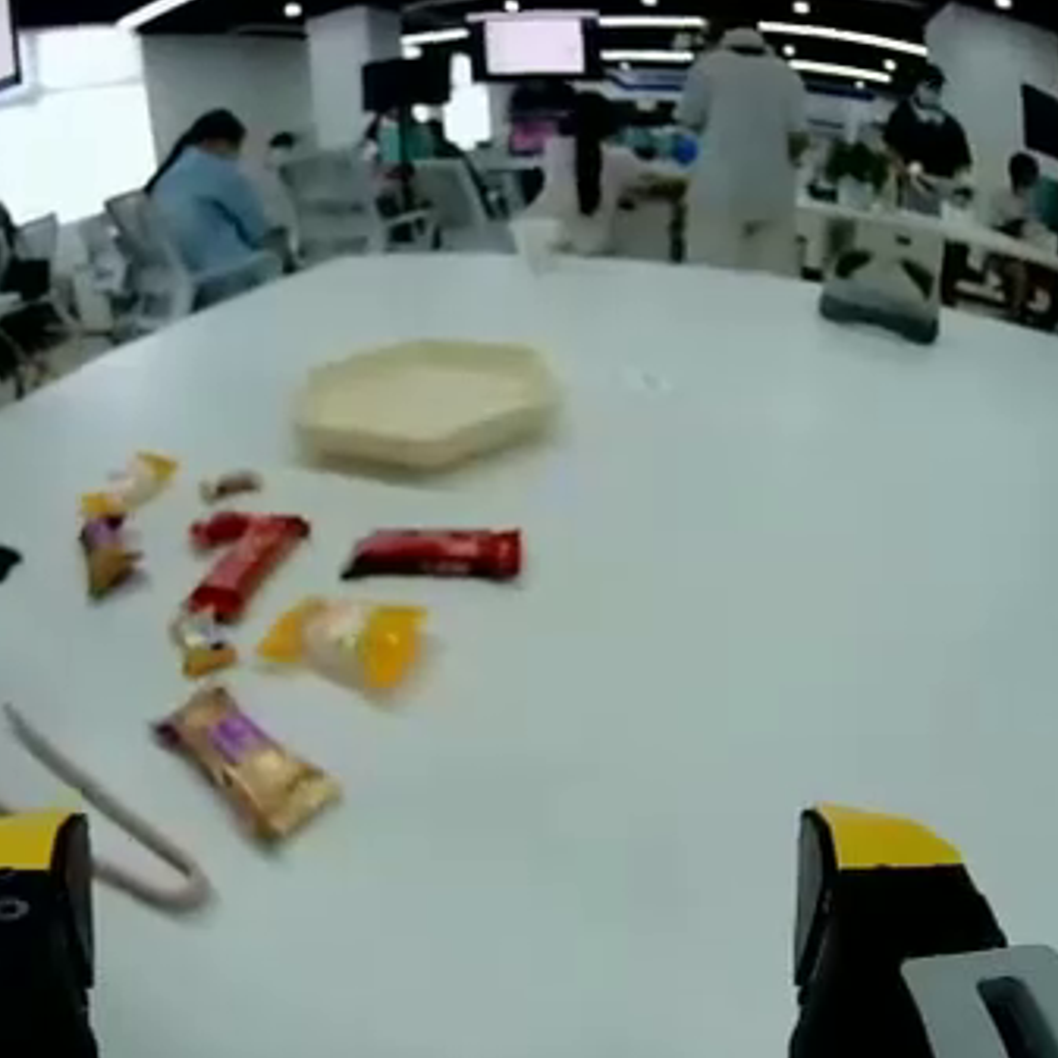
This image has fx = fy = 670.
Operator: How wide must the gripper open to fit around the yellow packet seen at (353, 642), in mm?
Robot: I'd estimate 35 mm.
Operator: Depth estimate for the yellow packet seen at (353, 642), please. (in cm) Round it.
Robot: Somewhere near 28 cm.
